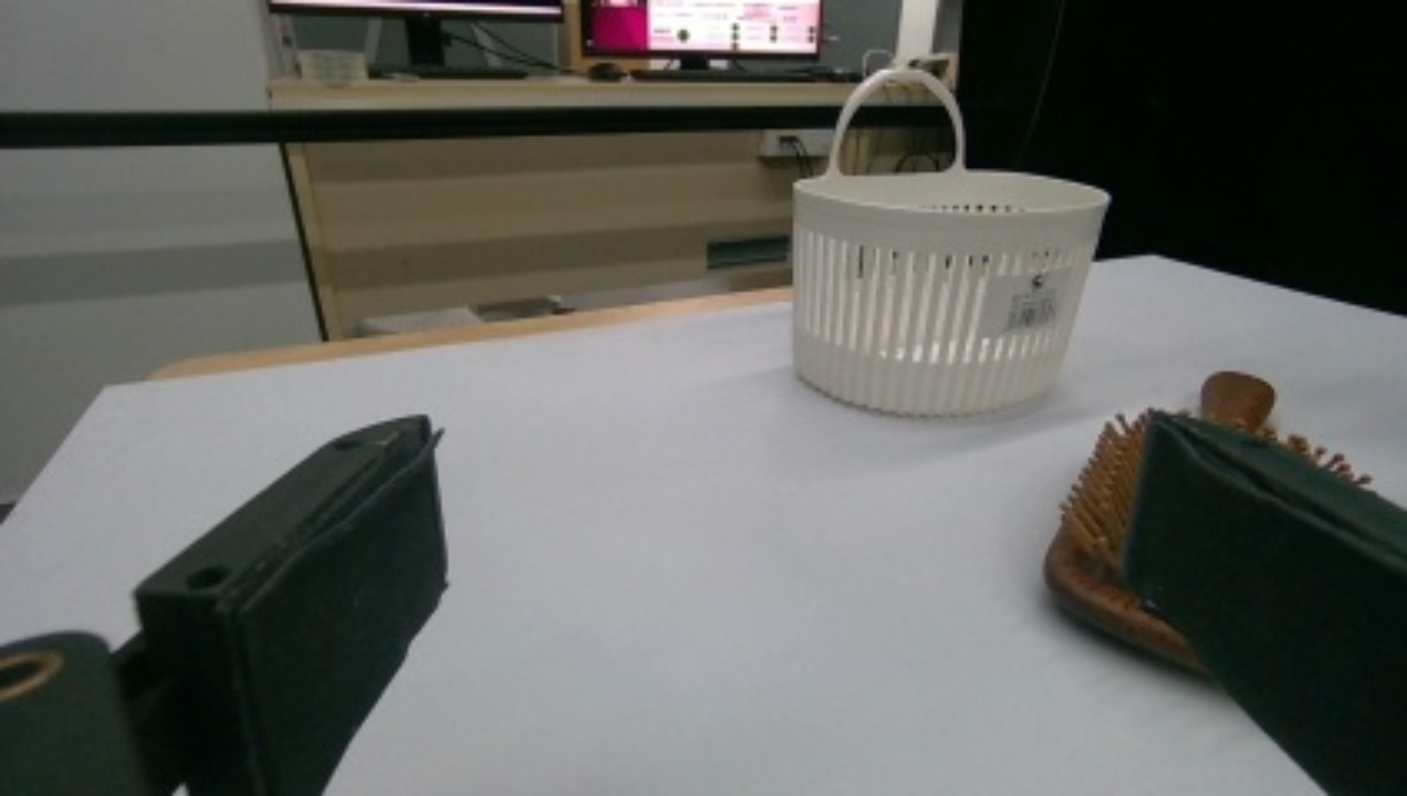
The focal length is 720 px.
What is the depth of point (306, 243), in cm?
128.4
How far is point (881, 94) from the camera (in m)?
1.613
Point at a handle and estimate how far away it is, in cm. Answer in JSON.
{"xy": [887, 74], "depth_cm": 37.5}
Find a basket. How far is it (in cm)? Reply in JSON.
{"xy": [940, 257], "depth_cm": 30.9}
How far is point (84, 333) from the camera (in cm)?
118.4
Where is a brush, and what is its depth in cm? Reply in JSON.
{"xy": [1086, 585], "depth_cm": 21.5}
